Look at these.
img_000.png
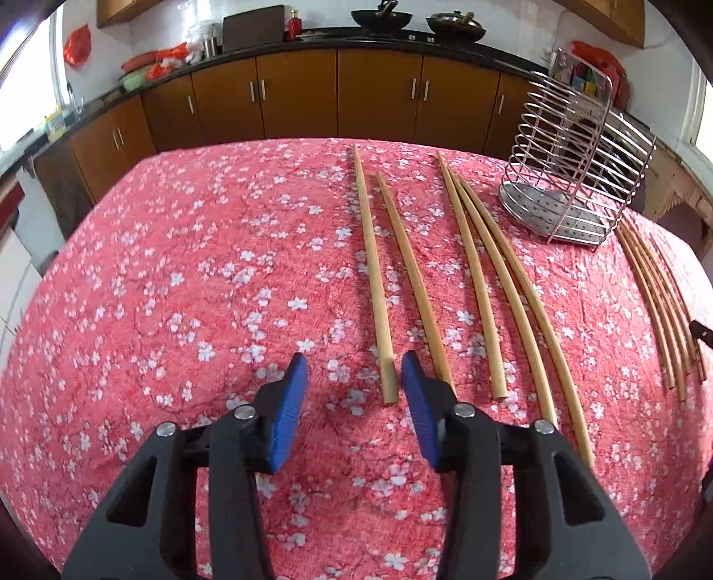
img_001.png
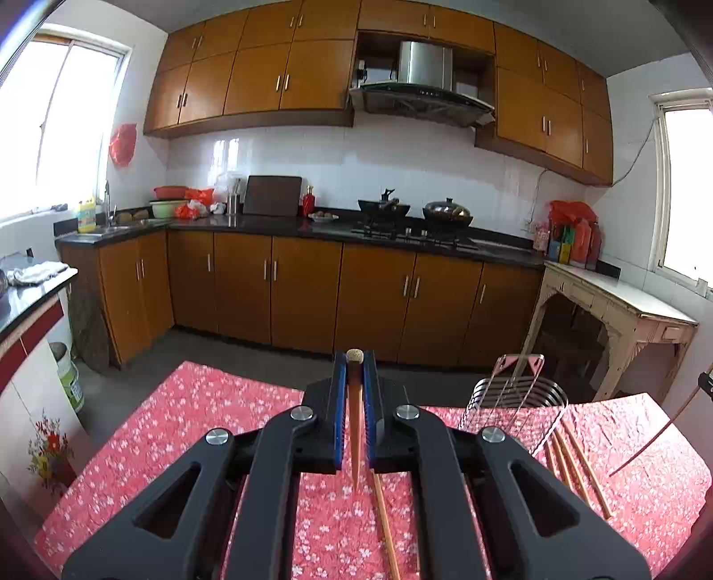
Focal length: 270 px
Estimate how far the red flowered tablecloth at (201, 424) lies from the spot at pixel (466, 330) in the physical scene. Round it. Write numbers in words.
one hundred forty-five centimetres

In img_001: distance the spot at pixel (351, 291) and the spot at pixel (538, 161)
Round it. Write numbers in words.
one hundred sixty-seven centimetres

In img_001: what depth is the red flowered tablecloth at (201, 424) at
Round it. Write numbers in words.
thirty-three centimetres

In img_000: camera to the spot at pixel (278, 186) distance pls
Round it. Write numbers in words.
twenty-three centimetres

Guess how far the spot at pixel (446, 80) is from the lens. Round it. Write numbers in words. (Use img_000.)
ninety-three centimetres

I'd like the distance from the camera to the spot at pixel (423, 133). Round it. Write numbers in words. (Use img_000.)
one hundred seventeen centimetres

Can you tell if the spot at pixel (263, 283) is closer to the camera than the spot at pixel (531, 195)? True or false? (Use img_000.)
true

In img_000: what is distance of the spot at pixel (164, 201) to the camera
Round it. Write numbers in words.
twenty-two centimetres

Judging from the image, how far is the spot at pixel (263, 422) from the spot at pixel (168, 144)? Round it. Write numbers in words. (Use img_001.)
two hundred fifty-six centimetres

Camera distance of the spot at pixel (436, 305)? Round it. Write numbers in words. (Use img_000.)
fifteen centimetres

